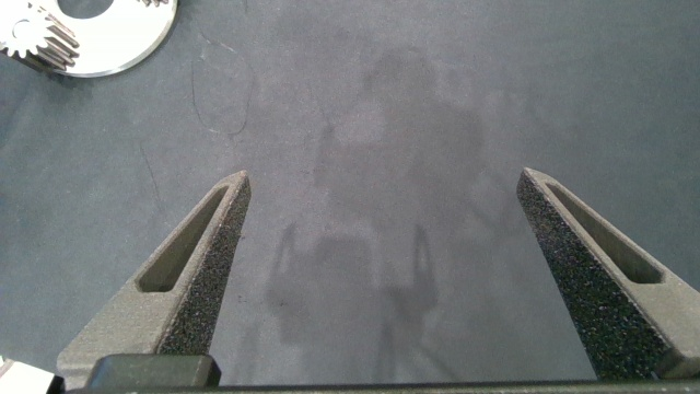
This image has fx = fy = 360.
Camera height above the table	282mm
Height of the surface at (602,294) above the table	201mm
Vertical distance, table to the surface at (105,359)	216mm
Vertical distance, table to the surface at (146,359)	216mm
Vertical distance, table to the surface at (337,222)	0mm
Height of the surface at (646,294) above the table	209mm
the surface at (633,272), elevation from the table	199mm
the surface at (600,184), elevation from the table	0mm
